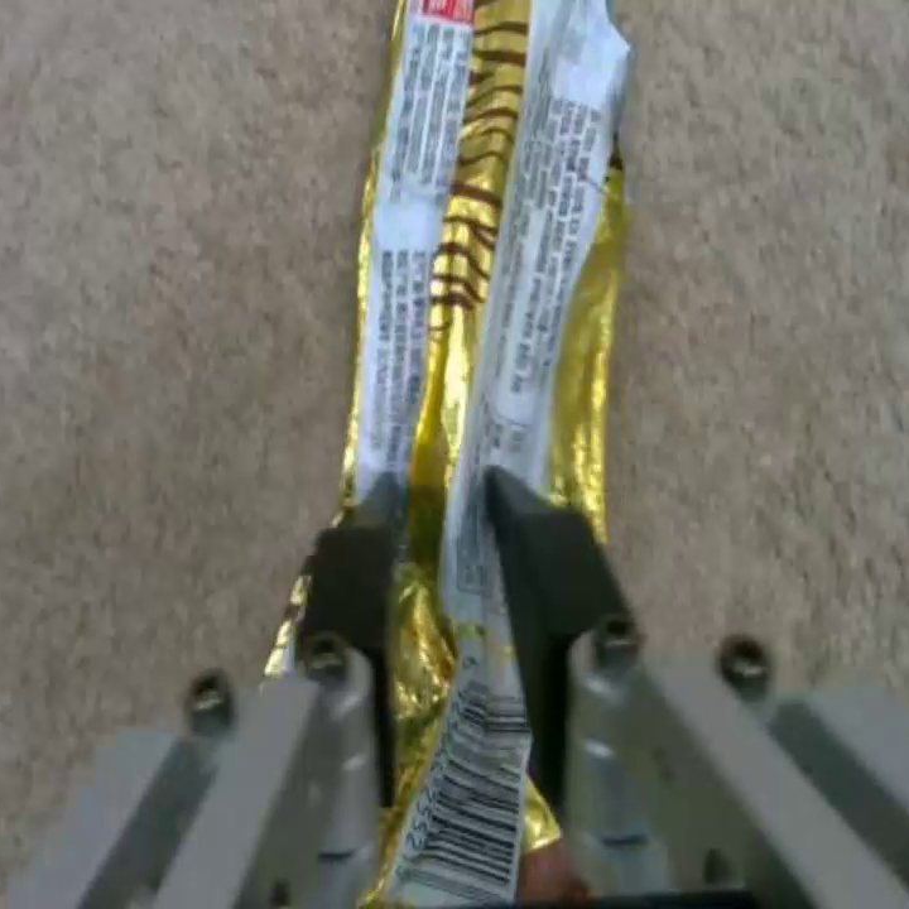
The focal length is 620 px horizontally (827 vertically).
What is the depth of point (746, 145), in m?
0.144
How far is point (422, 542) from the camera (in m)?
0.128
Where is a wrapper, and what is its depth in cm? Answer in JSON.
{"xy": [489, 263], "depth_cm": 13.5}
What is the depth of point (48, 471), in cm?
12.9
